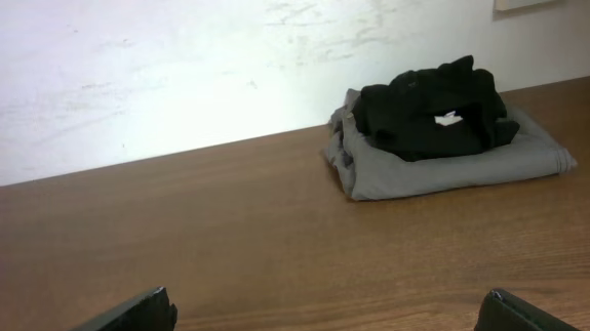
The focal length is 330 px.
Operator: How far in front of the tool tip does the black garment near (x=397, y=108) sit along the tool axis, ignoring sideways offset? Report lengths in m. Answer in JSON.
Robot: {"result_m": 0.382}
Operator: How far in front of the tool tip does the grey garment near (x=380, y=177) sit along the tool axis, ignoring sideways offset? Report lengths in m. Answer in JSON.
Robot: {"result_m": 0.284}
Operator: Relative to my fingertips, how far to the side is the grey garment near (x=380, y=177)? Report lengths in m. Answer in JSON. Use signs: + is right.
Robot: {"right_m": 0.062}
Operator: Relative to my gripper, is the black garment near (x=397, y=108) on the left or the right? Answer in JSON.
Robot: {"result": "right"}
